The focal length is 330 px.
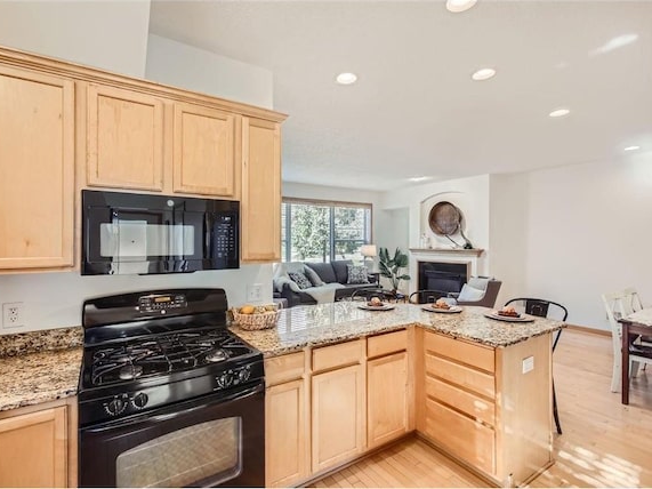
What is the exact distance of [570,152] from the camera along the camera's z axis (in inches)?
190

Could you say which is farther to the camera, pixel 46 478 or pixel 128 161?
pixel 128 161

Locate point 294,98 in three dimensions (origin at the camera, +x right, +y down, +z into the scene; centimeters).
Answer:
(-29, -131, 298)

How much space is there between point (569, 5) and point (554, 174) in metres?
4.89

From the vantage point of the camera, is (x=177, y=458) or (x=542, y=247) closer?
(x=177, y=458)

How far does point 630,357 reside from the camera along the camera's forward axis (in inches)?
123

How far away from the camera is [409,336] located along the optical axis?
93.5 inches

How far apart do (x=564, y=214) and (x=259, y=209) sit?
5.79 meters

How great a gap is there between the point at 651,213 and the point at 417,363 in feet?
16.0

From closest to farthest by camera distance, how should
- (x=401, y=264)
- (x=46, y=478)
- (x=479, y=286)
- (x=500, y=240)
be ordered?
1. (x=46, y=478)
2. (x=479, y=286)
3. (x=500, y=240)
4. (x=401, y=264)

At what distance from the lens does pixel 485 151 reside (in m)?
4.74

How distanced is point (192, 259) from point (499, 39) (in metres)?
2.25

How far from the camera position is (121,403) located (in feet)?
4.21

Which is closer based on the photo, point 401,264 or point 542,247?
point 542,247

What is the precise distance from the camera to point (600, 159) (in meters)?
5.28

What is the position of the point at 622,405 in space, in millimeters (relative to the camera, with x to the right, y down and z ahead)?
(2648, 1434, 3074)

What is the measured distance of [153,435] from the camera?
135 cm

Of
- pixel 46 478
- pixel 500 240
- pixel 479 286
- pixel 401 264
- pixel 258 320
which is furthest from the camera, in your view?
pixel 401 264

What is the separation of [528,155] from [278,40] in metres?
4.38

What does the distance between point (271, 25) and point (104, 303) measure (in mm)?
1820

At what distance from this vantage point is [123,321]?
70.8 inches

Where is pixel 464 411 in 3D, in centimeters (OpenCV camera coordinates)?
(87, 105, 213)

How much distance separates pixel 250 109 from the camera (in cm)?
204
